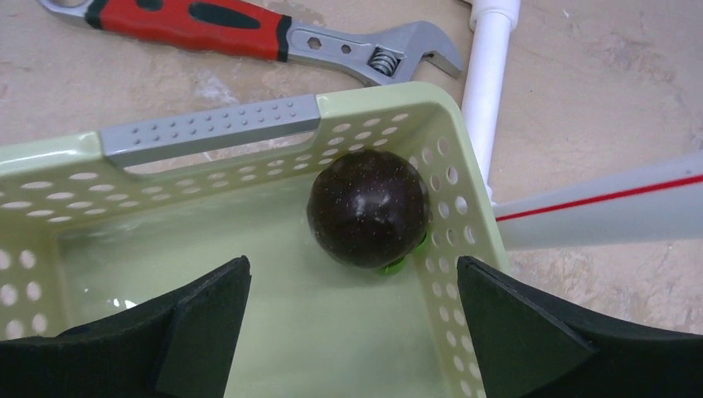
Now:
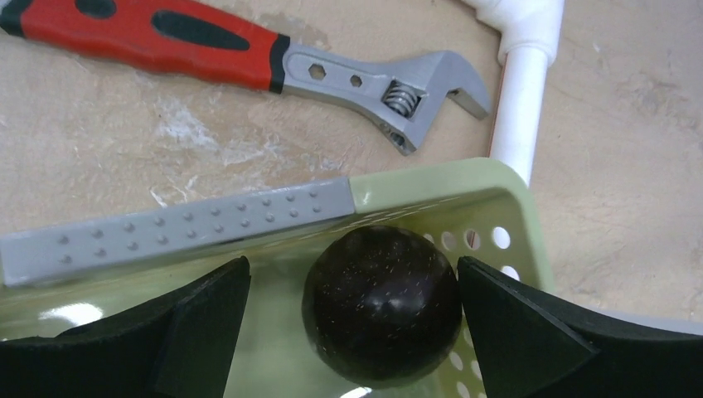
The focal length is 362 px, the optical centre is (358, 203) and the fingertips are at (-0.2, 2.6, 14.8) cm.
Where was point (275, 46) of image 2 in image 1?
[280, 24]
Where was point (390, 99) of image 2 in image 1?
[374, 62]
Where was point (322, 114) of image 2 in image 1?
[321, 78]
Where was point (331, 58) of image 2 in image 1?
[325, 32]
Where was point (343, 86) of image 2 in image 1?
[335, 53]
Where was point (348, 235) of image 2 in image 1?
[335, 162]
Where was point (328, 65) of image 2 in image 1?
[323, 37]
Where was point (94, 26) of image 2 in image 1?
[148, 17]
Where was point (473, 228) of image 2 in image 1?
[426, 146]
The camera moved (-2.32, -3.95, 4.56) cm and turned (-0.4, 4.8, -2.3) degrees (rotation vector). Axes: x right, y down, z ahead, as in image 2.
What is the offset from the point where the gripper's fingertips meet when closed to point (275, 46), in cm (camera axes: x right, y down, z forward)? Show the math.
In image 1: (280, 24)
Lens distortion: small
Corrected for the turn = (280, 24) rotated by (0.4, -4.8, 2.3) degrees = (255, 13)
Parallax in y = 13 - 46 = -33 px
Pixels from centre = 13 - 203 = -190 px
Depth = (focal length * move down - pixels from centre * move ahead) / parallax = (362 * (-3.95) - (-190) * 4.56) / (-33) = (-1429.9 - (-866.4)) / (-33) = -563.5 / (-33) = 17.1 cm
Right of the camera = (x - centre x) * depth / focal length = (275 - 358) * 17.1 / 362 = -3.9 cm
Down from the camera = (y - centre y) * depth / focal length = (46 - 203) * 17.1 / 362 = -7.4 cm
From the fingertips = (right, down, depth) - fingertips = (-3.9, -7.4, 17.1) - (-0.2, 2.6, 14.8) = (-3.7, -10.0, 2.3) cm
Is that point where the fingertips would close? no
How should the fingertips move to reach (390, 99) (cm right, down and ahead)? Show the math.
In image 1: (374, 62)
Lens distortion: small
Corrected for the turn = (374, 62) rotated by (0.4, -4.8, 2.3) degrees = (349, 59)
Parallax in x = 349 - 390 = -41 px
Pixels from centre = 349 - 358 = -9 px
Depth = (focal length * move right - pixels from centre * move ahead) / parallax = (362 * (-2.32) - (-9) * 4.56) / (-41) = (-839.84 - (-41.04)) / (-41) = -798.8 / (-41) = 19.5 cm
Right of the camera = (x - centre x) * depth / focal length = (390 - 358) * 19.5 / 362 = 1.7 cm
Down from the camera = (y - centre y) * depth / focal length = (99 - 203) * 19.5 / 362 = -5.6 cm
From the fingertips = (right, down, depth) - fingertips = (1.7, -5.6, 19.5) - (-0.2, 2.6, 14.8) = (1.9, -8.2, 4.7) cm
Is that point where the fingertips would close? no
